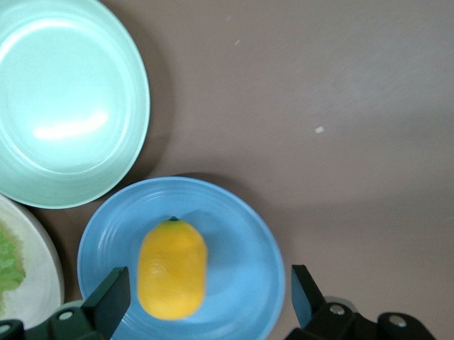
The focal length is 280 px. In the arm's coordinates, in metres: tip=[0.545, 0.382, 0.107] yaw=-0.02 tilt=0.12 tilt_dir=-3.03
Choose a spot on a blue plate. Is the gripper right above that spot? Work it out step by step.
Blue plate: pixel (241, 234)
Spot straight below the gripper: (228, 220)
Gap right in the picture ≈ 0.012 m
Gap up in the picture ≈ -0.013 m
Picture right, in the arm's axes = (cos(yaw), sin(yaw)) = (cos(-0.02), sin(-0.02)) = (1.000, -0.020)
Picture up, in the arm's axes = (-sin(yaw), cos(yaw)) = (0.020, 1.000)
Move = gap right · picture right + gap up · picture up = 0.012 · (1.000, -0.020) + (-0.013) · (0.020, 1.000) = (0.012, -0.013) m
New position = tip + move = (0.545, 0.382) + (0.012, -0.013) = (0.557, 0.369) m
Distance to move = √(0.012² + (-0.013)²) = 0.018 m
Lined up (within 0.02 m)? 0.018 < 0.02, so yes
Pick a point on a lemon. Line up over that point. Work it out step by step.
Lemon: pixel (172, 268)
Spot straight below the gripper: (228, 220)
Gap right in the picture ≈ -0.041 m
Gap up in the picture ≈ -0.025 m
Picture right, in the arm's axes = (cos(yaw), sin(yaw)) = (cos(-0.02), sin(-0.02)) = (1.000, -0.020)
Picture up, in the arm's axes = (-sin(yaw), cos(yaw)) = (0.020, 1.000)
Move = gap right · picture right + gap up · picture up = -0.041 · (1.000, -0.020) + (-0.025) · (0.020, 1.000) = (-0.042, -0.024) m
New position = tip + move = (0.545, 0.382) + (-0.042, -0.024) = (0.503, 0.358) m
Distance to move = √((-0.042)² + (-0.024)²) = 0.048 m
Lined up before the move (within 0.02 m)? 0.048 ≥ 0.02, so no
